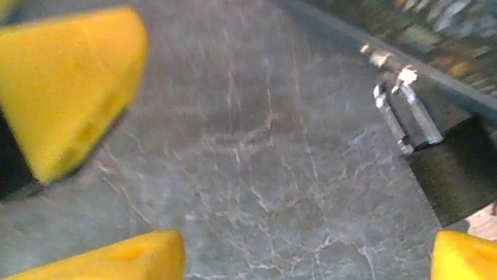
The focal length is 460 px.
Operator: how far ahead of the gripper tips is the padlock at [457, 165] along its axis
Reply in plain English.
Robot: The remaining forward travel before the fingers are even with the padlock at [457, 165] is 2.5in.
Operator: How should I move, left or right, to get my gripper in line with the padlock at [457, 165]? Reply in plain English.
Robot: With respect to the fingers, the padlock at [457, 165] is located on the right.
